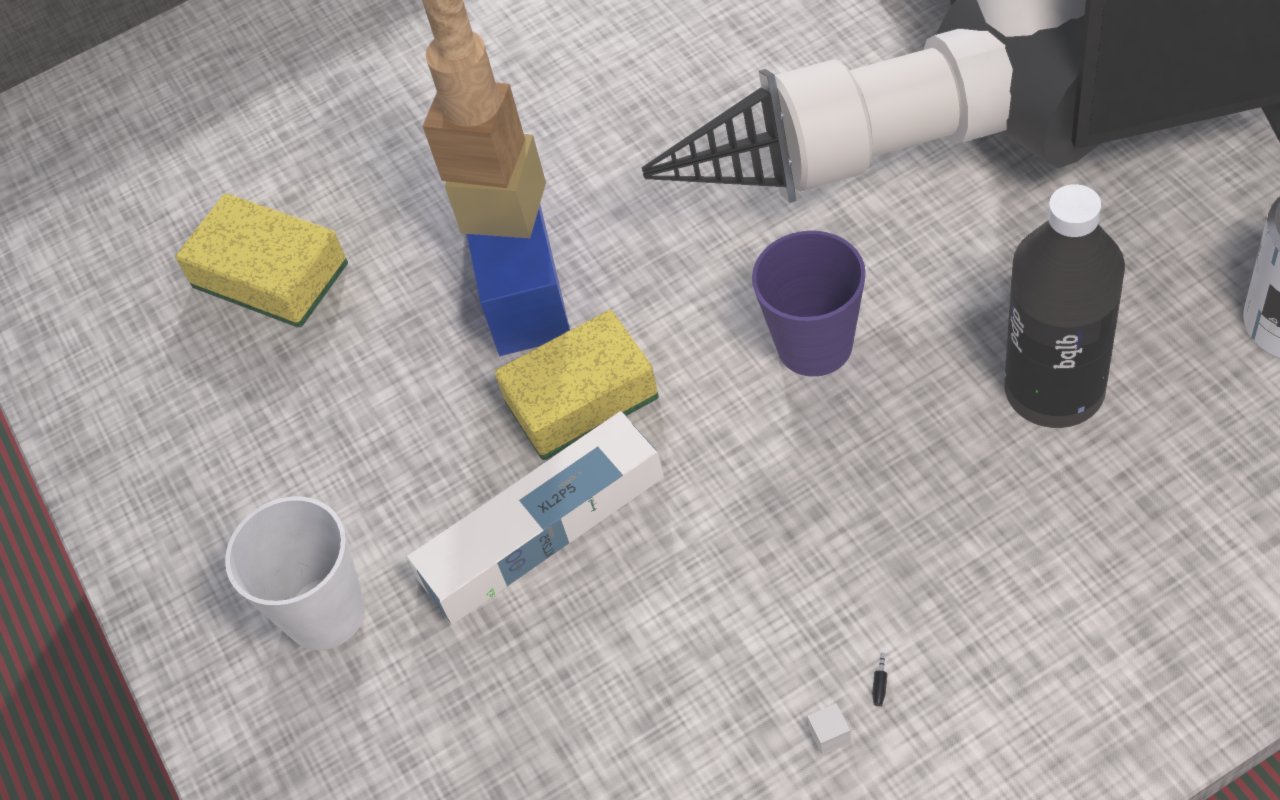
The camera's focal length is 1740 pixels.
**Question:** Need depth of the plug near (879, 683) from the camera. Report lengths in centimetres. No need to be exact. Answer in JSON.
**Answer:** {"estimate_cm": 109}

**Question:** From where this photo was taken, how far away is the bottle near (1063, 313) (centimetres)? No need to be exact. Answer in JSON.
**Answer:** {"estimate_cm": 108}

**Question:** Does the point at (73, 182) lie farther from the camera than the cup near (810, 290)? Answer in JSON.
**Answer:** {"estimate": true}

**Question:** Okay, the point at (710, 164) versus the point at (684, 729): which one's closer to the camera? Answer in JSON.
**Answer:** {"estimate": "point at (684, 729)"}

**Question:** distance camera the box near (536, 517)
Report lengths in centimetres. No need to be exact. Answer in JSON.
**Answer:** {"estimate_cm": 116}

